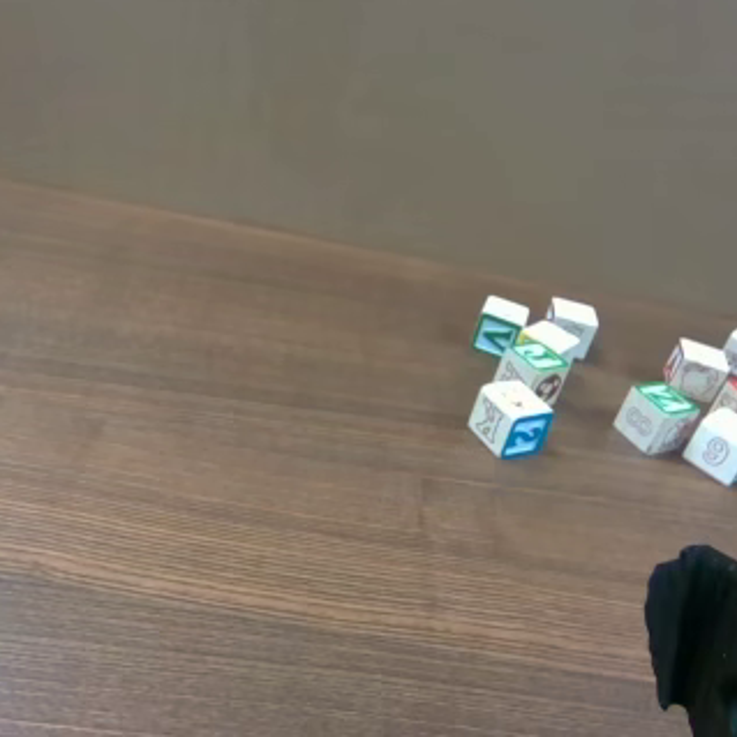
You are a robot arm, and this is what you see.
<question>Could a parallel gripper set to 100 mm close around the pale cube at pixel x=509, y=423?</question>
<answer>Yes.</answer>
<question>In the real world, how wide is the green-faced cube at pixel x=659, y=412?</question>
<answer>The green-faced cube at pixel x=659, y=412 is roughly 41 mm across.</answer>
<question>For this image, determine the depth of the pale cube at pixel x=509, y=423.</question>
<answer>The z-distance from the camera to the pale cube at pixel x=509, y=423 is 402 mm.</answer>
